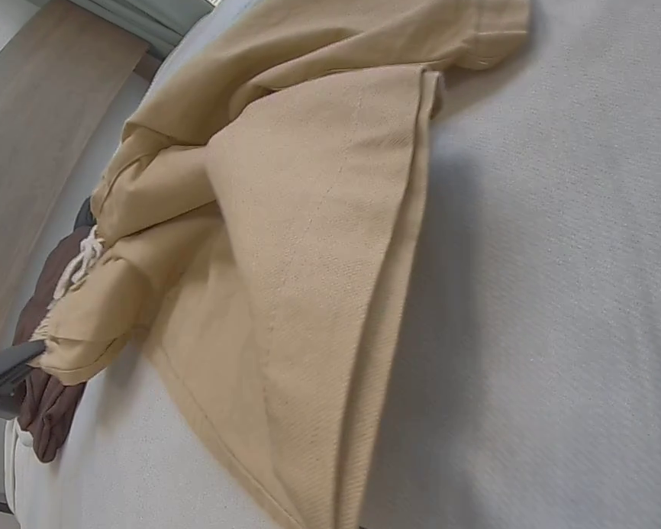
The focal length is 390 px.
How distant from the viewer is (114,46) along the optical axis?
1.180 metres

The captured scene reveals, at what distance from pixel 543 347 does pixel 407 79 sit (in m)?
0.091

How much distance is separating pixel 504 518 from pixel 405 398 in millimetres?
49

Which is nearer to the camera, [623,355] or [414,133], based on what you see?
[623,355]

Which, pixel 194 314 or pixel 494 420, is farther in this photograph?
pixel 194 314

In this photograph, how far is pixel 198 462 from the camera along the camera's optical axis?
18.2cm

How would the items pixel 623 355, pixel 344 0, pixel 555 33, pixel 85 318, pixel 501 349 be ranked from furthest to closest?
pixel 85 318 > pixel 344 0 > pixel 555 33 > pixel 501 349 > pixel 623 355

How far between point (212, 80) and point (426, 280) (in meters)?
0.174

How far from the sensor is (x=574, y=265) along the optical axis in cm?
10.1

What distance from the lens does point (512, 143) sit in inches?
5.28

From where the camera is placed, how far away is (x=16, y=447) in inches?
24.99

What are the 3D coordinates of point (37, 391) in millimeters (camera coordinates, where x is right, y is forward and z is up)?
(-397, 439, -158)

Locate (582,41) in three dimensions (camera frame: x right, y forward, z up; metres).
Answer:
(0.096, 0.129, 0.089)

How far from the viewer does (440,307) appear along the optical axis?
12.7cm

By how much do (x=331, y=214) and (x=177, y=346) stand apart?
16.5cm

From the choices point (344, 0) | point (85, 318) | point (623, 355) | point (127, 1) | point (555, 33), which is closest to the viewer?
point (623, 355)

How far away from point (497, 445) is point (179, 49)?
4.535 feet

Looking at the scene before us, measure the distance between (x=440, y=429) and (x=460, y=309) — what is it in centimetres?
3.8

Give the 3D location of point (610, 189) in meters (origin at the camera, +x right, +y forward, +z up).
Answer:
(0.081, 0.102, 0.024)

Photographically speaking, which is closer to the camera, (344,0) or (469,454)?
(469,454)

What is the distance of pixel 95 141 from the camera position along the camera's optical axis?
3.592ft

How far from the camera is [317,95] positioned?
140mm

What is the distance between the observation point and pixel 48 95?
1.003 m
